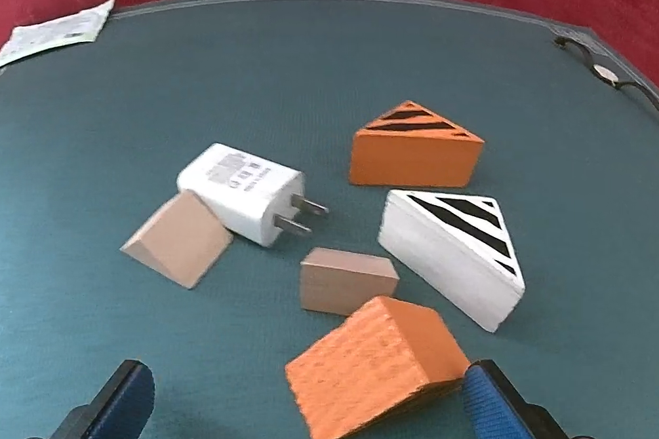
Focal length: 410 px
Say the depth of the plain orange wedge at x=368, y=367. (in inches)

4.3 inches.

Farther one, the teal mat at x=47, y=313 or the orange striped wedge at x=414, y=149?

The orange striped wedge.

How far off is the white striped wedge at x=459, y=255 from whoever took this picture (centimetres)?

13.2 centimetres.

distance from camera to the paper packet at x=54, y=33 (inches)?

12.9 inches.

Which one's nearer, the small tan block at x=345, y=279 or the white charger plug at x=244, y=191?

The small tan block.

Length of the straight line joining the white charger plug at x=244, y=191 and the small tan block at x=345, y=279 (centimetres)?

5.3 centimetres.

